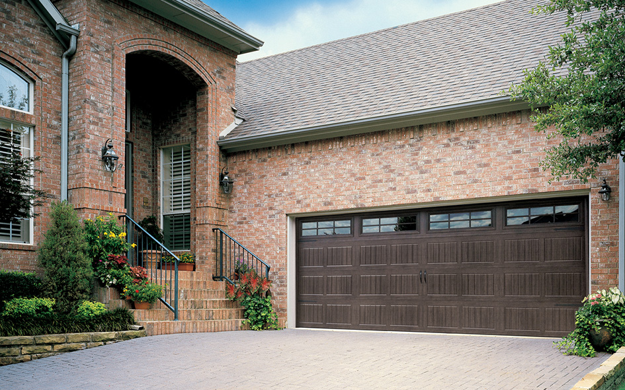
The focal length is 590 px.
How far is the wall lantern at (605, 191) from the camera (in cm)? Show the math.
Endpoints: (604, 179), (607, 201)
True span ~ 34.0 cm
Span in pixels = sqrt((607 - 604)**2 + (201 - 179)**2) = 22 px
Depth = focal length * true span / span in pixels = 590 * 34.0 / 22 = 911.8 cm
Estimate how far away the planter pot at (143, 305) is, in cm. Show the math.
Endpoints: (134, 304), (151, 305)
True span ~ 28.6 cm
Span in pixels = sqrt((151 - 134)**2 + (305 - 304)**2) = 17 px
Depth = focal length * true span / span in pixels = 590 * 28.6 / 17 = 992.6 cm
